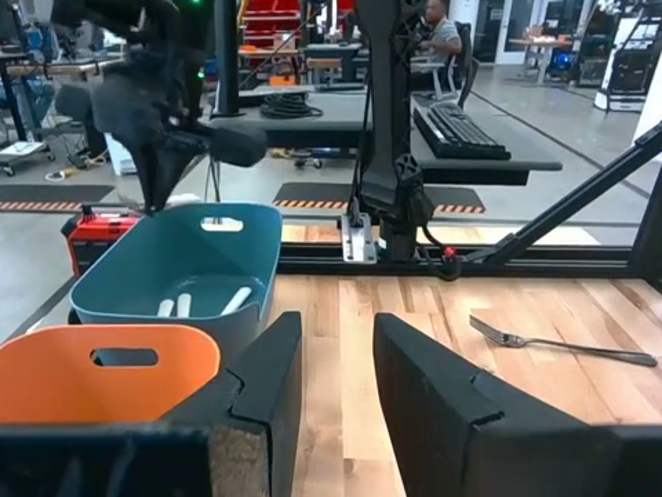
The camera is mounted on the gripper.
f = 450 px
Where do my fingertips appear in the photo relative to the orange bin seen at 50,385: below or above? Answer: The fingertips appear above the orange bin seen at 50,385 in the photo.
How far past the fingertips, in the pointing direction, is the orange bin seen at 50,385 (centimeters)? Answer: Roughly 22.1 cm ahead of the tips.
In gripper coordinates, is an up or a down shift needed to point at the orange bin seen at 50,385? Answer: The gripper should go down.
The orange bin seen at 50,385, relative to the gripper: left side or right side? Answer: Pretty sure it's left.
